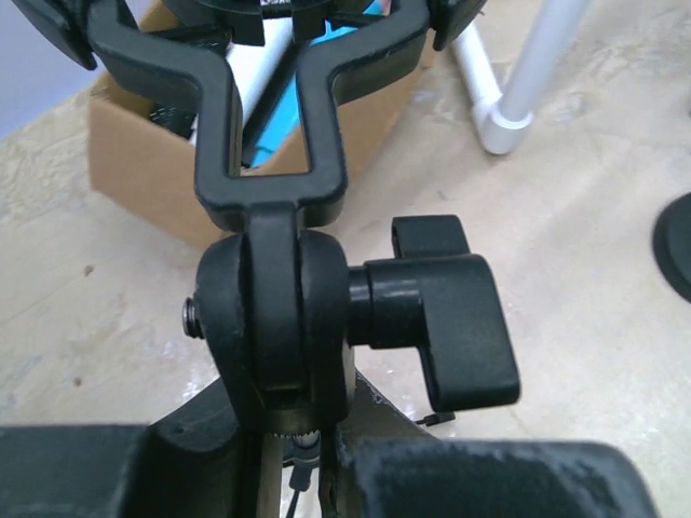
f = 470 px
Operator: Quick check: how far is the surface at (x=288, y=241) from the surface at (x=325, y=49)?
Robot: about 4.5 cm
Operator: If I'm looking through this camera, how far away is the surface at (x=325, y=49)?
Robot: about 9.0 cm
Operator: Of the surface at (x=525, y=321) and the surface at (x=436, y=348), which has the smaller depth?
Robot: the surface at (x=436, y=348)
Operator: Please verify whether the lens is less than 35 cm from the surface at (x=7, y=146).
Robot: no
